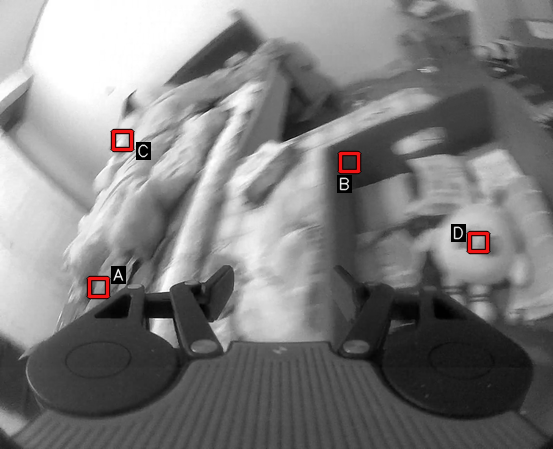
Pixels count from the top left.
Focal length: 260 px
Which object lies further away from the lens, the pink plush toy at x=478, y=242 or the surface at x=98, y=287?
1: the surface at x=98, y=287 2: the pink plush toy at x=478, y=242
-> 1
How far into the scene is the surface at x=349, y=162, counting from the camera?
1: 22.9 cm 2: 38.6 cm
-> 2
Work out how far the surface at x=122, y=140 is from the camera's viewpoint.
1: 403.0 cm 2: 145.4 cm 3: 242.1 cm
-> 2
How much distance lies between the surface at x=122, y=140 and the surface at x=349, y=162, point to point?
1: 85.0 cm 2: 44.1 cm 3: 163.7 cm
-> 3
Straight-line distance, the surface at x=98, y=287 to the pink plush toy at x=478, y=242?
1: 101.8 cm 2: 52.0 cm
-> 1
